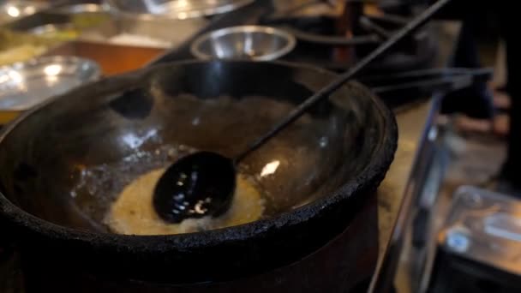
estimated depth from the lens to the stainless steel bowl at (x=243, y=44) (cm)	107
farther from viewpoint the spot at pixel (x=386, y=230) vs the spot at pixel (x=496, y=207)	spot at pixel (x=496, y=207)
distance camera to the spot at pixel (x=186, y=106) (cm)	76
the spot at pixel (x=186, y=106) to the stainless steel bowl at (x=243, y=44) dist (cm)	34
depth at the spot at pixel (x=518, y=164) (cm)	145
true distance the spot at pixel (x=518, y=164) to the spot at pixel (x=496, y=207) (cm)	40
